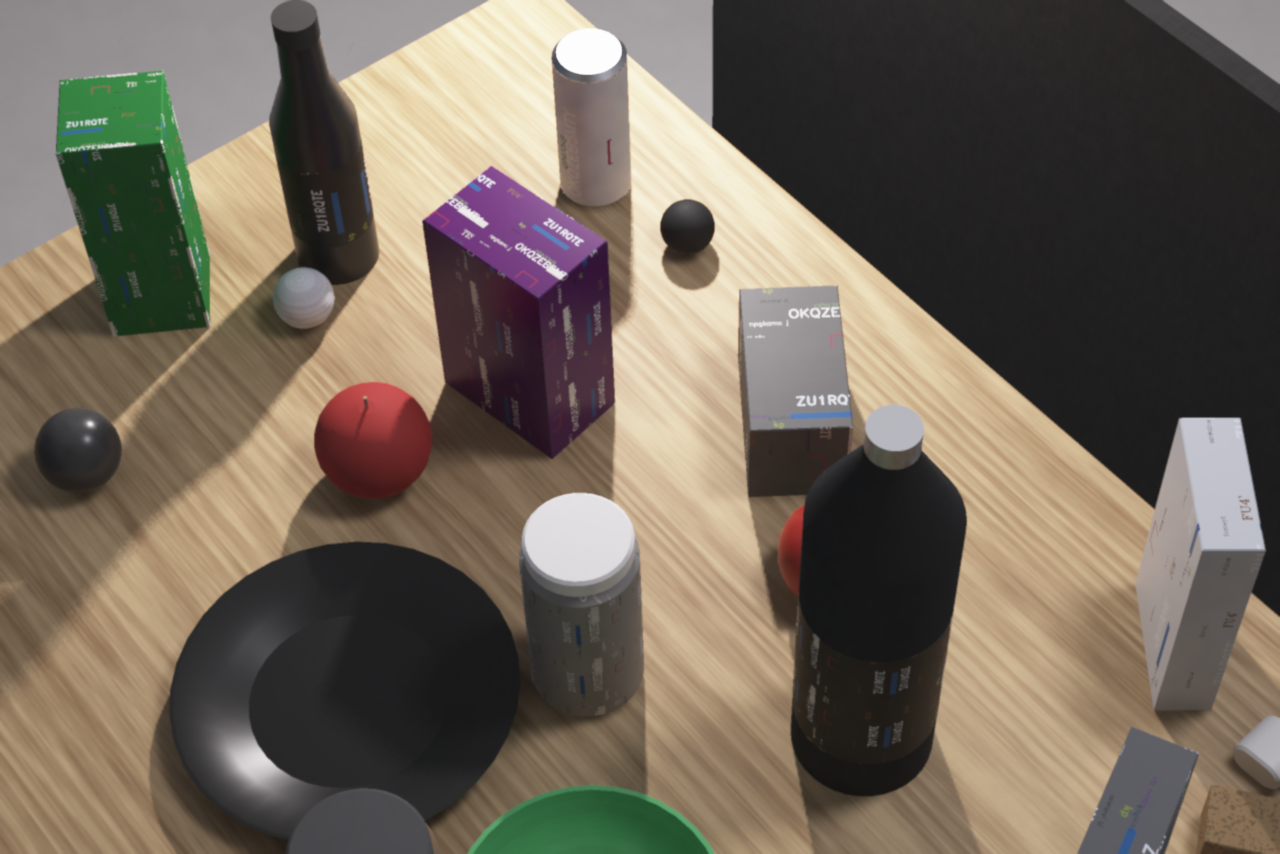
Please estimate how far the box at pixel column 522, row 310 lies from point column 1142, row 170. Report lengths in metres. Return JSON.
=> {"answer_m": 0.50}
Which of the two, point column 1142, row 170 or point column 826, row 744, is further from the camera? Return JSON.
=> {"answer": "point column 1142, row 170"}
camera to the can at pixel column 592, row 117 distance pls
Report lengths in metres. Return JSON.
=> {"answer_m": 1.63}
